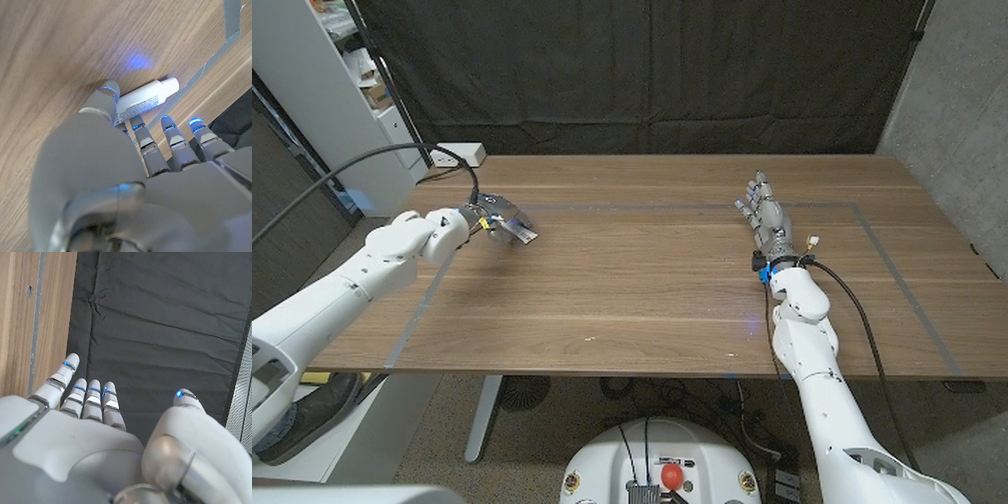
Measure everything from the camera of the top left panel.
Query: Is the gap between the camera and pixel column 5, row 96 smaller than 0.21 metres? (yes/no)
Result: Yes.
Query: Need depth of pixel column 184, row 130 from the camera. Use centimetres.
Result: 37.0 centimetres.
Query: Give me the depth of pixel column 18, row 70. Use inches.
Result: 3.9 inches.
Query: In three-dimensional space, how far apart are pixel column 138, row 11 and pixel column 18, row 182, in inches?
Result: 7.9 inches.
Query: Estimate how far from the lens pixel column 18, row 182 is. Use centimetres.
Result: 17.5 centimetres.
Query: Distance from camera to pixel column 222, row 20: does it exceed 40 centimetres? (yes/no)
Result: No.
